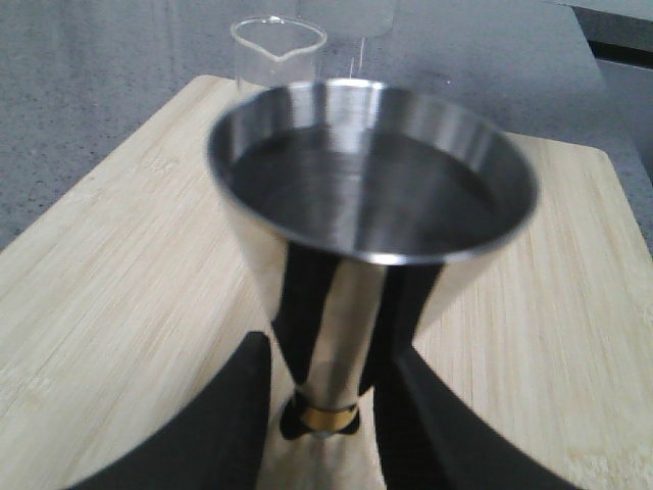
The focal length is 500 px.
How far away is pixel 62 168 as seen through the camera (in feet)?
0.920

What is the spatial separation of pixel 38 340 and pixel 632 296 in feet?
0.774

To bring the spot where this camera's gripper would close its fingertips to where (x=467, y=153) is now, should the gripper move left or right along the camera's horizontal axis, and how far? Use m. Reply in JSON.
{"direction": "right", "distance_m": 0.025}

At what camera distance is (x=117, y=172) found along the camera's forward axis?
0.253 meters

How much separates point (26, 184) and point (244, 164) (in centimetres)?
23.2

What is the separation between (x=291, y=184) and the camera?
95 millimetres

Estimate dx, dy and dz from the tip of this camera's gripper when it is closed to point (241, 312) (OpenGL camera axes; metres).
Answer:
(-0.032, -0.001, -0.075)

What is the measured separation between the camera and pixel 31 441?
0.482 feet

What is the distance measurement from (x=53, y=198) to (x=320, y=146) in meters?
0.215

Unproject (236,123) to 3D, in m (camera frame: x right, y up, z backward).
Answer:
(-0.015, 0.017, -0.083)

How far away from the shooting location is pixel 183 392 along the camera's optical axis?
0.538 feet

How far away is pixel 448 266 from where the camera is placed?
0.061m

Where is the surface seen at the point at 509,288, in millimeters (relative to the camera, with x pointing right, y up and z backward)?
(79, -27, -218)

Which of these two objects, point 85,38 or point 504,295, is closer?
point 504,295

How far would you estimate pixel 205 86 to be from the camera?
0.339 metres

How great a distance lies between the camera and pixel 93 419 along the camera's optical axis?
154mm

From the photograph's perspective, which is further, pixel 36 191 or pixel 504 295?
pixel 36 191

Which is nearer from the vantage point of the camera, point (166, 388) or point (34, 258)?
point (166, 388)

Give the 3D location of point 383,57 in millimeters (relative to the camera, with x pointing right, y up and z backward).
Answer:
(51, 153, -462)

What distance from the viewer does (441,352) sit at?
0.187 m

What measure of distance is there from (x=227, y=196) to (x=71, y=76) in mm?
365

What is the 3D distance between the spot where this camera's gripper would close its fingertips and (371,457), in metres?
0.055

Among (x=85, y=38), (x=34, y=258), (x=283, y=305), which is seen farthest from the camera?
(x=85, y=38)

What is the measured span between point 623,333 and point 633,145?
0.228m

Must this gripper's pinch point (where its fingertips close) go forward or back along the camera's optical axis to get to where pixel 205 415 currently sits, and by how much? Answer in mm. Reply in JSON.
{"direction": "back", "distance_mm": 38}

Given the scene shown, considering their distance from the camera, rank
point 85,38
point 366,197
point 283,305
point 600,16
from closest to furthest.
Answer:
1. point 283,305
2. point 366,197
3. point 85,38
4. point 600,16

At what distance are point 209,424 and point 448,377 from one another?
0.122 meters
